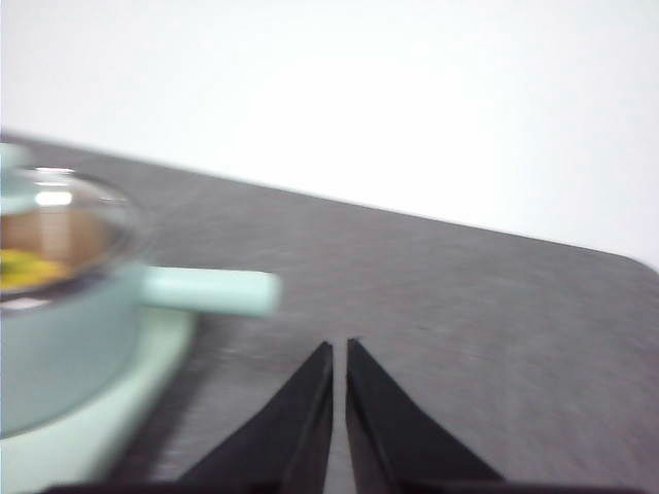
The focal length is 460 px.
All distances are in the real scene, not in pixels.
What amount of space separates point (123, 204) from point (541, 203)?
60.8 centimetres

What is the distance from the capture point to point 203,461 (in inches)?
2.82

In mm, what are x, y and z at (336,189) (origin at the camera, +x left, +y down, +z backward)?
(2, -90, -745)

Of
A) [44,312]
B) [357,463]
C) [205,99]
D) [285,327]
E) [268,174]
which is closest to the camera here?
[357,463]

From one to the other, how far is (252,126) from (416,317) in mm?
399

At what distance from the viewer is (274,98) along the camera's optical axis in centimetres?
68.8

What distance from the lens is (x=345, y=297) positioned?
1.686ft

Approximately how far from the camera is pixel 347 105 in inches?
26.76

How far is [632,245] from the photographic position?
72.2cm

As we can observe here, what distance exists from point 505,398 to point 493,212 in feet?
1.237

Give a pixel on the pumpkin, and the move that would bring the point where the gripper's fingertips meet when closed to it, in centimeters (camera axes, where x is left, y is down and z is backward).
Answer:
(23,270), offset (19.5, -1.4, -16.5)

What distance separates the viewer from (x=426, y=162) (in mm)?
704

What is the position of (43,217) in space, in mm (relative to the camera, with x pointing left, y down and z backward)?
(189, -18, -300)

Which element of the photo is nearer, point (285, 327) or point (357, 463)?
point (357, 463)

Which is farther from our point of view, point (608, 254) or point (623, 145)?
point (608, 254)

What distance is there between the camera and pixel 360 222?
689mm

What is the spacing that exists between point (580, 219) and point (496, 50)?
11.30 inches

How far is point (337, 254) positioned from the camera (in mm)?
595
